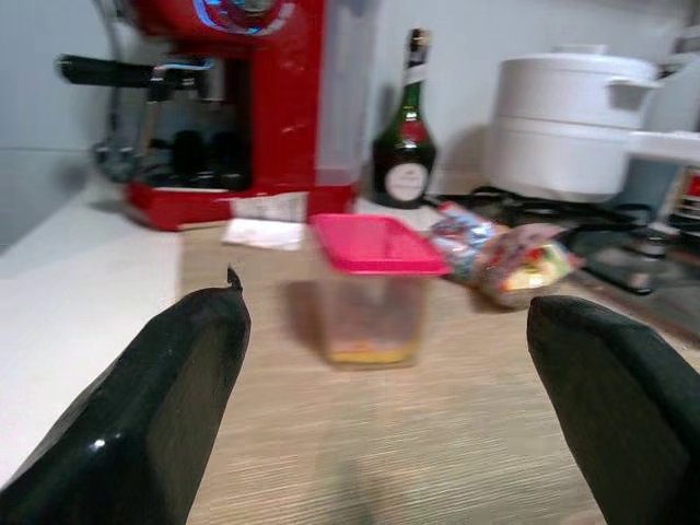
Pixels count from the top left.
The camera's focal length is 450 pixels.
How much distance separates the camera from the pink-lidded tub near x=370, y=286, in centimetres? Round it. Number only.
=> 23
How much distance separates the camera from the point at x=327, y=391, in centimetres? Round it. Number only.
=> 22
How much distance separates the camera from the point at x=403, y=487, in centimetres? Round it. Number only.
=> 17
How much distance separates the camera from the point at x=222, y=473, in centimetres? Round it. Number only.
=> 17
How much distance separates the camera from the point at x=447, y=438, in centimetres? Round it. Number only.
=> 20
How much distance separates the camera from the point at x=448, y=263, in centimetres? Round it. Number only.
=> 37
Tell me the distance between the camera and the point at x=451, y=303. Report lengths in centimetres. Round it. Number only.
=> 33
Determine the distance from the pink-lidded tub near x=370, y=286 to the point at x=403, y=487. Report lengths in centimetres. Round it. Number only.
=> 9
